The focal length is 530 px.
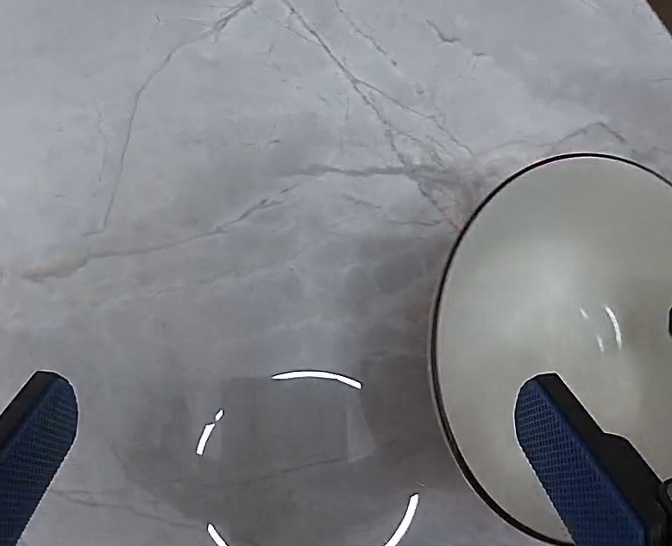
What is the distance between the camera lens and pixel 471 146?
22.2cm

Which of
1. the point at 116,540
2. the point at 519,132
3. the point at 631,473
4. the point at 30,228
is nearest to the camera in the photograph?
the point at 631,473

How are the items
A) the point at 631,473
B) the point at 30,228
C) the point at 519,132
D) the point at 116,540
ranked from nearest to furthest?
the point at 631,473 → the point at 116,540 → the point at 30,228 → the point at 519,132

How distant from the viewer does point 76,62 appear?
0.710 feet

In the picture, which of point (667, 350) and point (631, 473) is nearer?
point (631, 473)

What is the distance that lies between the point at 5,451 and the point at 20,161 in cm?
17.0

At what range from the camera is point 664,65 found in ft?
0.82

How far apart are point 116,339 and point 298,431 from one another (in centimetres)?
7.5

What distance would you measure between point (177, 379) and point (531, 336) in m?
0.13

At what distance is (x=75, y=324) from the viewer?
0.614ft

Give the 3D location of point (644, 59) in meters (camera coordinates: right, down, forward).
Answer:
(0.179, -0.116, 0.250)

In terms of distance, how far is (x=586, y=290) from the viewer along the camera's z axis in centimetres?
18.8

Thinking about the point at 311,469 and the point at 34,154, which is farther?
the point at 34,154

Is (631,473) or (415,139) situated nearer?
(631,473)

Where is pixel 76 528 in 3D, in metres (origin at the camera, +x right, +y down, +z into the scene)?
(-0.094, 0.098, 0.167)

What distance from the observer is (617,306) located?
7.37 inches

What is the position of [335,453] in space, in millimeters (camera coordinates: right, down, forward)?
(0, 65, 184)

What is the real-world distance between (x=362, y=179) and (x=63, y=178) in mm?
126

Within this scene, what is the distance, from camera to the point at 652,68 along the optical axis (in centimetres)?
24.9

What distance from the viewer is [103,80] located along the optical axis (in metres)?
0.21

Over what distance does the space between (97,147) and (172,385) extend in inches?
4.15

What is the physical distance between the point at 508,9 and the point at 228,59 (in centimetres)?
14.9

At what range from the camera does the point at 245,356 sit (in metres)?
0.19
